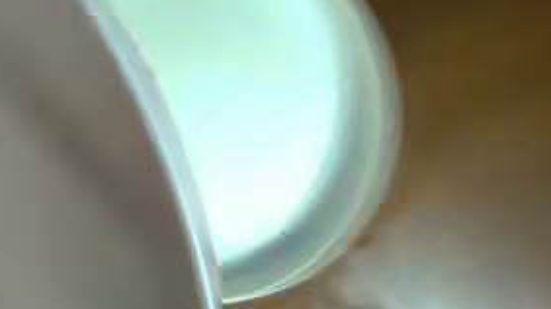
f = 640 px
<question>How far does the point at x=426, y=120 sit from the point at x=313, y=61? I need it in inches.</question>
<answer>I get 3.1 inches.</answer>
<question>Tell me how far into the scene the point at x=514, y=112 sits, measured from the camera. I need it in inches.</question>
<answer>The camera is 16.0 inches from the point at x=514, y=112.</answer>
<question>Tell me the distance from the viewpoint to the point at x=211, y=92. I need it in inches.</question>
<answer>I'd estimate 13.0 inches.</answer>
